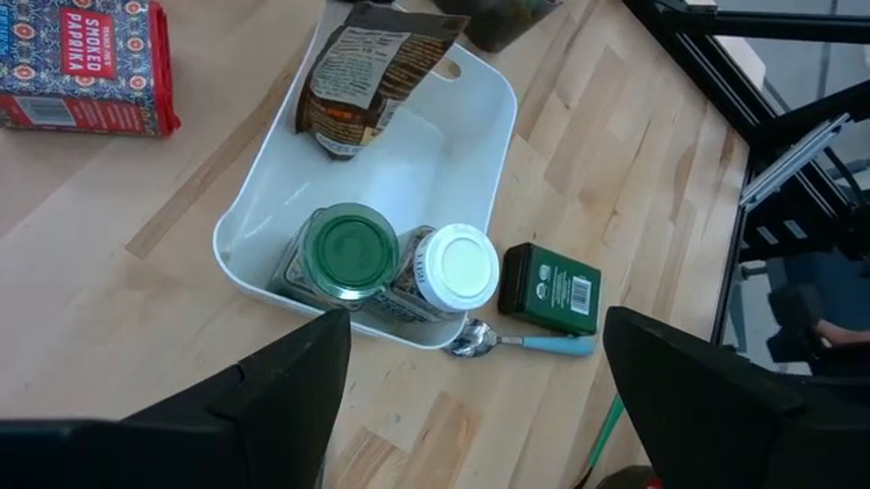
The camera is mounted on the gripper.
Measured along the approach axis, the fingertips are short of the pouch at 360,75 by 0.179 meters.
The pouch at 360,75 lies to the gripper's left.
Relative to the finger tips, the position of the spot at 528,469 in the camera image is lower.
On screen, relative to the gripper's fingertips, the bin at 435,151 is higher.
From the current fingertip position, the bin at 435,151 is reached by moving 0.014 meters left, 0.007 meters up and 0.267 meters forward.
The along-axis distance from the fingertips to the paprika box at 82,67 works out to 0.139 meters.
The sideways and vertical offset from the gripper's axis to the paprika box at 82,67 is 0.189 meters left and 0.066 meters up.
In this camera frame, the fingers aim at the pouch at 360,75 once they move up.
